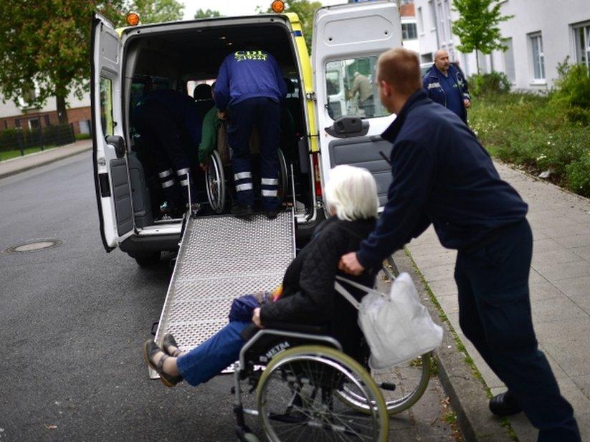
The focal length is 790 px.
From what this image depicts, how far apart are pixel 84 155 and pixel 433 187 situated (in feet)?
101

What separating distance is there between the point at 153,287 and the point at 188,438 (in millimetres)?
3513

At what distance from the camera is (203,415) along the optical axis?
4.64 meters

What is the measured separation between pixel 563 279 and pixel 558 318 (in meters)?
0.97

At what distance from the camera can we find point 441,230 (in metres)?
3.55

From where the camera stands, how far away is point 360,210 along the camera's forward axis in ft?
12.1

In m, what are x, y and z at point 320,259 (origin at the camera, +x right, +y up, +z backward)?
(0.12, -0.18, -3.65)

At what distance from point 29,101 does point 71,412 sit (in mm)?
45487

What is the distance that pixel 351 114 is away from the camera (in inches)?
290

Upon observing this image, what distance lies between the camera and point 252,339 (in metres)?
3.80

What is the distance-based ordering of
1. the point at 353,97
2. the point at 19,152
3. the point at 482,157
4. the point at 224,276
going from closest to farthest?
the point at 482,157
the point at 224,276
the point at 353,97
the point at 19,152

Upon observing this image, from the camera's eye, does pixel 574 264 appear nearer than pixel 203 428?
No

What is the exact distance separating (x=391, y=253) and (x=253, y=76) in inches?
151

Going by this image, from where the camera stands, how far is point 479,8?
88.4ft

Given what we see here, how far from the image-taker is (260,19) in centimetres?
702

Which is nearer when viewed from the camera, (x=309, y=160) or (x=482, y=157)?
(x=482, y=157)

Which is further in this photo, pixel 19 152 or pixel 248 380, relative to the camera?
pixel 19 152

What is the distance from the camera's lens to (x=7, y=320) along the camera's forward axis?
277 inches

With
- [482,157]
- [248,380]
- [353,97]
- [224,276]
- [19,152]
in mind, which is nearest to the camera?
[482,157]

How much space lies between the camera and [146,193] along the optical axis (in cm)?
753

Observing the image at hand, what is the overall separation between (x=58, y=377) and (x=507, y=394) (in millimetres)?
3127

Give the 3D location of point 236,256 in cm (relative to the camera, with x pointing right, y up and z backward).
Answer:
(-48, -29, -649)

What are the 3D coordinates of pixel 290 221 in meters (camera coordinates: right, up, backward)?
(-0.04, -0.01, -7.01)
